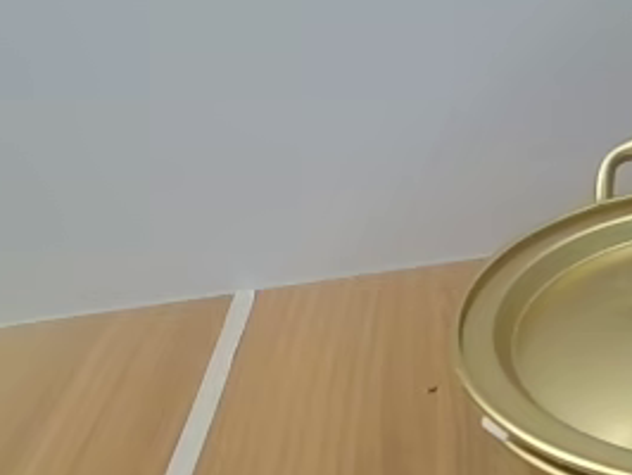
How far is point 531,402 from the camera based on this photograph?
24.8cm

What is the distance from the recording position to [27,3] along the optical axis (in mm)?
474

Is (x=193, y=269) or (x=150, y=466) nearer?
(x=150, y=466)

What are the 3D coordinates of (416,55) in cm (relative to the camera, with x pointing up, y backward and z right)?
(8.5, -45.3, 4.9)

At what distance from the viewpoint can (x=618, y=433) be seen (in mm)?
230

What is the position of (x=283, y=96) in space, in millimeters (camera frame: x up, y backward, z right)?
(67, -472, -14)

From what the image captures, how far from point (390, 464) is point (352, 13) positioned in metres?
0.21

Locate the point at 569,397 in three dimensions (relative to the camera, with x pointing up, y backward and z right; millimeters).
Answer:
(-45, -249, 70)

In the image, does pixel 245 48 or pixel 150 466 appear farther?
pixel 245 48

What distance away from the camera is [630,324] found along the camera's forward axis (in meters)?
0.27

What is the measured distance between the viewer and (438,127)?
1.527 ft

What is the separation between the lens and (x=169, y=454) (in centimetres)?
39.6

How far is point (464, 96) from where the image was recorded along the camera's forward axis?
457mm

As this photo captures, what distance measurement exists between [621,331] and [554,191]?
0.21m

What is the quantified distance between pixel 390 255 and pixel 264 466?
16.2 centimetres

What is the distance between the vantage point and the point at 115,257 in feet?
1.72

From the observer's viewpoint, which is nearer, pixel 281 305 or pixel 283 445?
pixel 283 445

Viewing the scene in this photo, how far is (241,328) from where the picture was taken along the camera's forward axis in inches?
19.05

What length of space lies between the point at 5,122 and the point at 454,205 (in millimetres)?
227

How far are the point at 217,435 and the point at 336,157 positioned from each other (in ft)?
0.52
